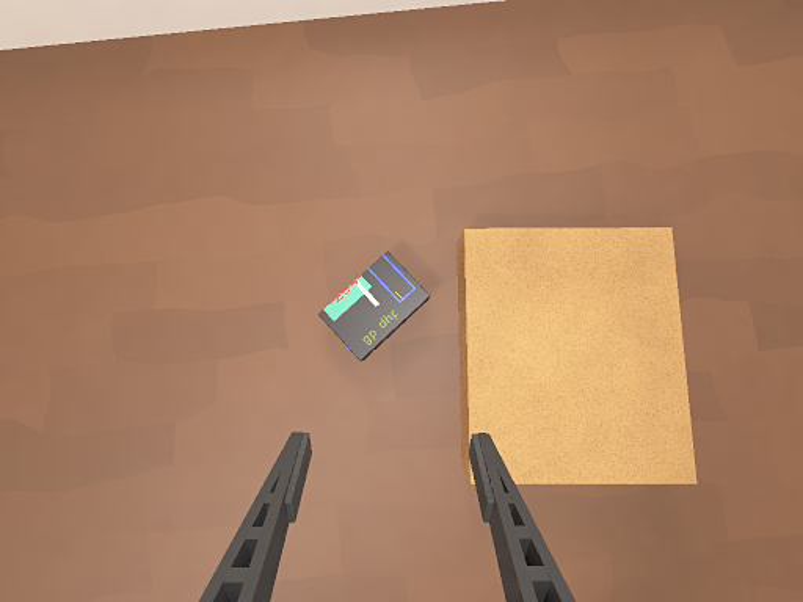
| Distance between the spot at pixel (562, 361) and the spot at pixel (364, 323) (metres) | 0.176 m |
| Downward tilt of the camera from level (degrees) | 83 degrees |
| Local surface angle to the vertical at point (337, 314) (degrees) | 90 degrees |
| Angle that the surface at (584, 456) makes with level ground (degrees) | 0 degrees |
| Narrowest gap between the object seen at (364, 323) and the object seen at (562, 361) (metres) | 0.030 m |
